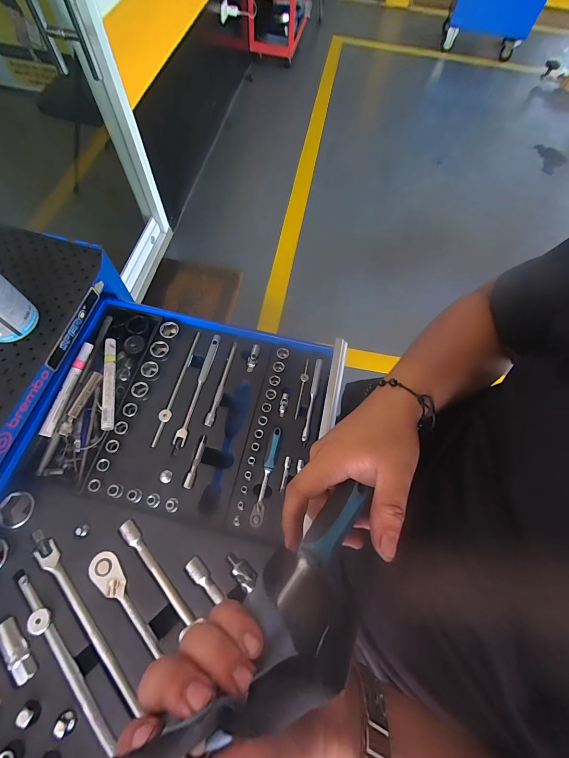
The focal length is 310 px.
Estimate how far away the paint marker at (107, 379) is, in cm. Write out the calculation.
Edge pixels: (110, 338), (107, 431)
True size across the line of sight ≈ 13.7 cm
Size in pixels = √((110 − 107)² + (431 − 338)²) = 93 px
Distance from the camera = focal length × true size ÷ size in pixels = 310 × 13.7 ÷ 93 = 45.7 cm
